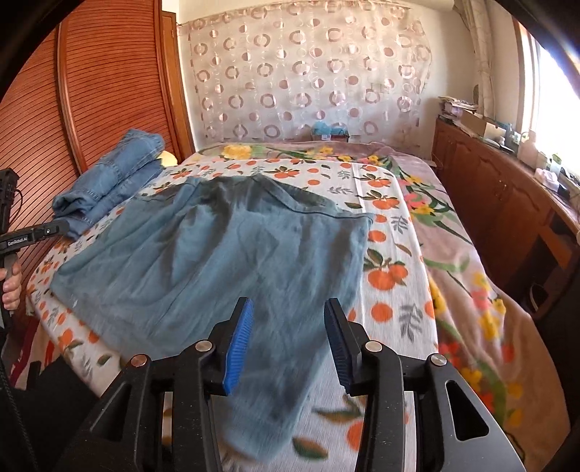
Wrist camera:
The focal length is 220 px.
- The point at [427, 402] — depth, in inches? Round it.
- 2 in
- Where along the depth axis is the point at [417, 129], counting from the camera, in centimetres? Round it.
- 163 cm
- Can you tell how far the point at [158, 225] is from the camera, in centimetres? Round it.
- 28 cm
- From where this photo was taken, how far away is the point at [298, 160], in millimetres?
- 429 mm
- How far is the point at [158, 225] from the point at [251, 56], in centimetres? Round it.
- 211 cm
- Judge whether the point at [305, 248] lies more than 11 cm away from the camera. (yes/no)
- yes
